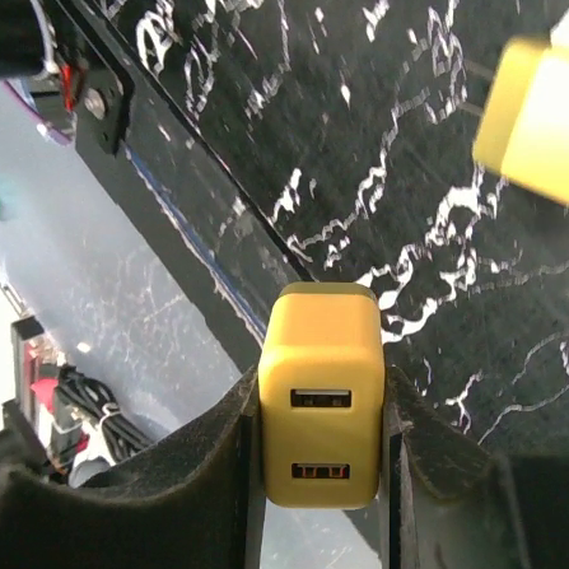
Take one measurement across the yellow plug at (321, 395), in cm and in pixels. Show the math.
Actual size ≈ 2.5 cm
Edges: (260, 395), (383, 395)
Apparent size = 383 - 260 = 123 px
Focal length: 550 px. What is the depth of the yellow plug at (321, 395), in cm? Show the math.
Distance = focal length * actual size / apparent size = 550 * 2.5 / 123 = 11.2 cm
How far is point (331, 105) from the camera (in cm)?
25.6
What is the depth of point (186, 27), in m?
0.302
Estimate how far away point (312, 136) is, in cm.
27.2
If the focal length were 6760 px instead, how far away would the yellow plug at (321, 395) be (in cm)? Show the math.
Distance = focal length * actual size / apparent size = 6760 * 2.5 / 123 = 137.4 cm
